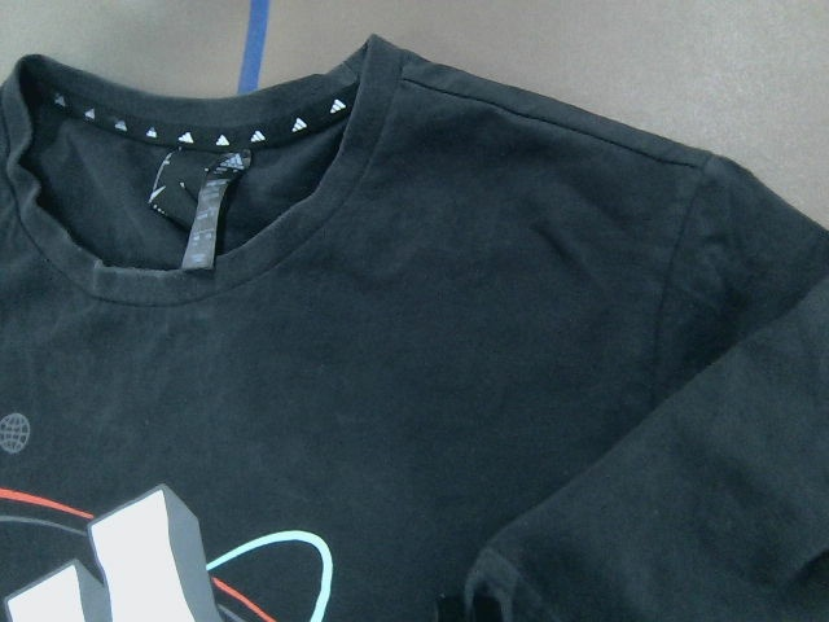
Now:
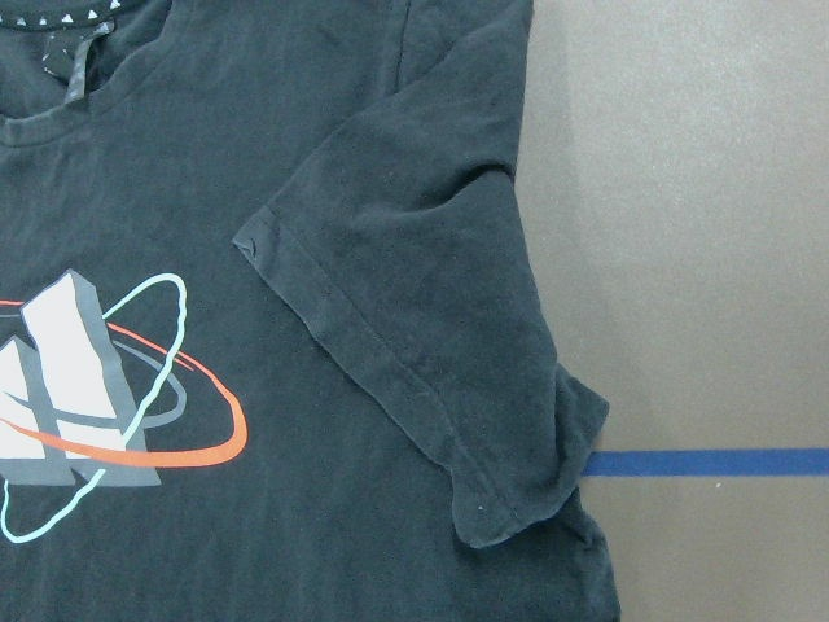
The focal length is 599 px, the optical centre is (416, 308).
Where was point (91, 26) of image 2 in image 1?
[216, 153]
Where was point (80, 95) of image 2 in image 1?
[208, 262]
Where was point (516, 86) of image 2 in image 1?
out of view
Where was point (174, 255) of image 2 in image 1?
[317, 507]
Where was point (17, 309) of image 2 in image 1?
[84, 523]
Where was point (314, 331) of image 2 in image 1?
out of view
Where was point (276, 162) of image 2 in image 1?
[472, 405]
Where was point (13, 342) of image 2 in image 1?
[73, 569]
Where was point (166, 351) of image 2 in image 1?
out of view
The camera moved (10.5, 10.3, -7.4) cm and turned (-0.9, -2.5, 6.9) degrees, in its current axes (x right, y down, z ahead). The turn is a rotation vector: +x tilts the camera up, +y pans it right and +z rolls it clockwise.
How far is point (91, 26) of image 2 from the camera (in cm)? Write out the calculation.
In image 1: (216, 153)
Lens distortion: small
With the camera's turn undone = (216, 153) rotated by (0.9, 2.5, -6.9) degrees = (226, 169)
Parallax in y = 169 − 26 = 143 px
Pixels from centre = 169 − 308 = -139 px
Depth = (focal length × move down − pixels from centre × move ahead) ÷ parallax = (599 × 10.3 − (-139) × (-7.4)) ÷ 143 = (6169.7 − 1028.6) ÷ 143 = 5141.1 ÷ 143 = 36.0 cm
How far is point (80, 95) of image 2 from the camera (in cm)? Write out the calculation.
In image 1: (208, 262)
Lens distortion: small
With the camera's turn undone = (208, 262) rotated by (0.9, 2.5, -6.9) degrees = (232, 277)
Parallax in y = 277 − 95 = 182 px
Pixels from centre = 277 − 308 = -31 px
Depth = (focal length × move down − pixels from centre × move ahead) ÷ parallax = (599 × 10.3 − (-31) × (-7.4)) ÷ 182 = (6169.7 − 229.4) ÷ 182 = 5940.3 ÷ 182 = 32.6 cm
